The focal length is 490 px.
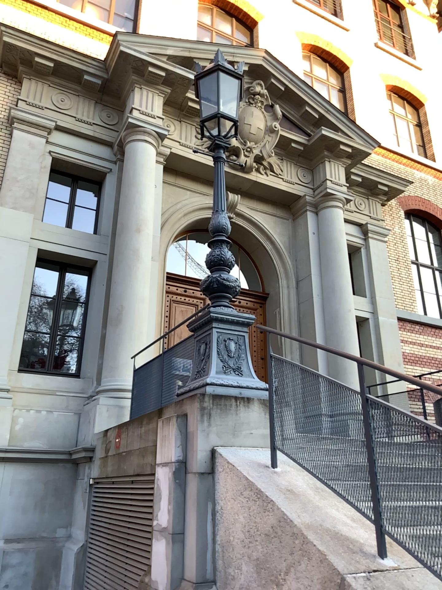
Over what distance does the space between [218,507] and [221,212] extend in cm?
263

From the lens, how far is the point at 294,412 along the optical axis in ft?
10.8

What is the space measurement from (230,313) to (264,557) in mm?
2031

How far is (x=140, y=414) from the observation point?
471 cm

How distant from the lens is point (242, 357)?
416 centimetres

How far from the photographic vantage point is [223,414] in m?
3.70

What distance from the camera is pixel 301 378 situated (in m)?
3.28

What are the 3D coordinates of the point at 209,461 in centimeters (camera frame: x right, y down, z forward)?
(-8, 123, 348)

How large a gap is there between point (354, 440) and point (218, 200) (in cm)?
273

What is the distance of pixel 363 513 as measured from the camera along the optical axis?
8.36ft

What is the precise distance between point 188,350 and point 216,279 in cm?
70

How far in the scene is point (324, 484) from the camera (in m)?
2.92

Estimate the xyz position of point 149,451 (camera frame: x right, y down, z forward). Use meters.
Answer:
(-0.58, 1.34, 4.02)

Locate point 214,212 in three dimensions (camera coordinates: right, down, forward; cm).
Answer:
(-6, -74, 471)

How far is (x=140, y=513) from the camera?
161 inches

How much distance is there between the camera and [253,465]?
3.25 meters

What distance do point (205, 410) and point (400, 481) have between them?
1673 mm
